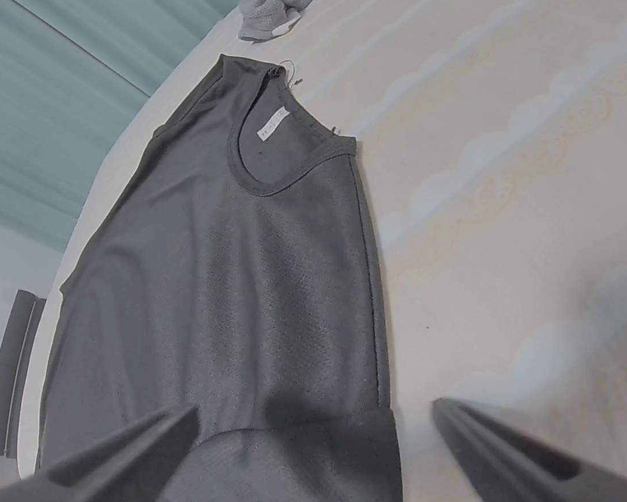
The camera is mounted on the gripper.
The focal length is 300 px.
From where the picture was taken, the surface at (39, 283) is about 171.9 cm away.
Between the surface at (391, 326) and the surface at (263, 17), the distance is 41.6 cm.
Between the surface at (391, 326) and the surface at (263, 17), the more distant from the lens is the surface at (263, 17).
In this image, the depth of the surface at (525, 484) is roughly 4.7 cm.
The surface at (147, 86) sits 135.2 cm from the camera.
Along the camera's viewing axis, the surface at (511, 143) is 10.6 cm out.
Going straight from the surface at (211, 87) to the surface at (39, 283) covers 240.4 cm.
